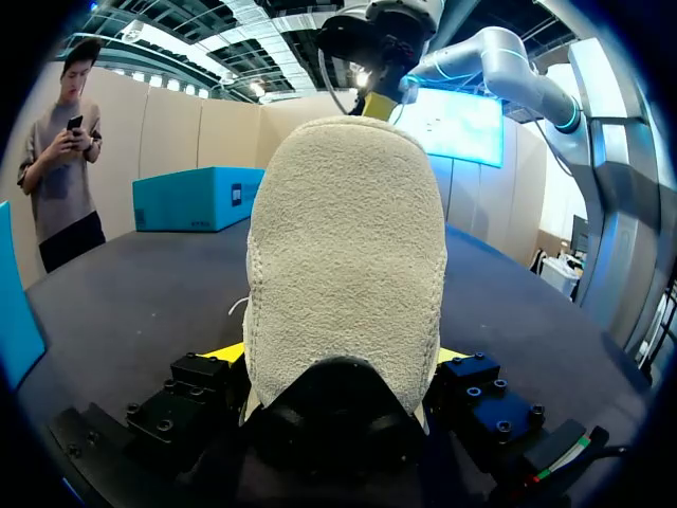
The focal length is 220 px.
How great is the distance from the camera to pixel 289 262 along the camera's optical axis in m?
0.075

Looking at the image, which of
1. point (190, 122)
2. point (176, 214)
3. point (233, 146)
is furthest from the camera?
point (233, 146)

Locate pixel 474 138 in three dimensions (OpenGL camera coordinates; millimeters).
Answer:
(1183, 1039, -1447)

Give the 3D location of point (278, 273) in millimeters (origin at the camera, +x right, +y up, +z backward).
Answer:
(-20, -5, -75)

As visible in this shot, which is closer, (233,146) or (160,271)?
(160,271)

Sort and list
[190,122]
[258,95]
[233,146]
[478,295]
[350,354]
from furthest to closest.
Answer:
[258,95]
[233,146]
[190,122]
[478,295]
[350,354]

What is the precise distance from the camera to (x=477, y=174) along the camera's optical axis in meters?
1.825

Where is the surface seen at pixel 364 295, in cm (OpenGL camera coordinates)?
(0.9, -1.2, -7.3)

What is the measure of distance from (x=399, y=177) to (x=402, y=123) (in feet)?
6.701

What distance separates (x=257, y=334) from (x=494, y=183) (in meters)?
2.529

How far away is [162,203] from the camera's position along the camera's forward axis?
0.403m

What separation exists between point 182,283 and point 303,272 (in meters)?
0.221

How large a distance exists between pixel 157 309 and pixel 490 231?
8.612 feet

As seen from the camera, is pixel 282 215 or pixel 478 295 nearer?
pixel 282 215

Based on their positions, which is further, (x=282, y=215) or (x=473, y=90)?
(x=473, y=90)

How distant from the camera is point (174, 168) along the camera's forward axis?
1.739 metres

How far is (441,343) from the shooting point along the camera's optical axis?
0.153 m

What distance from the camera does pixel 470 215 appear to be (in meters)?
2.002

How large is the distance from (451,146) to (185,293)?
2046 millimetres

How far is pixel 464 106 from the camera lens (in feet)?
4.505

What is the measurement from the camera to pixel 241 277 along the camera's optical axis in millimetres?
244

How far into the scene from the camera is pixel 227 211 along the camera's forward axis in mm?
465
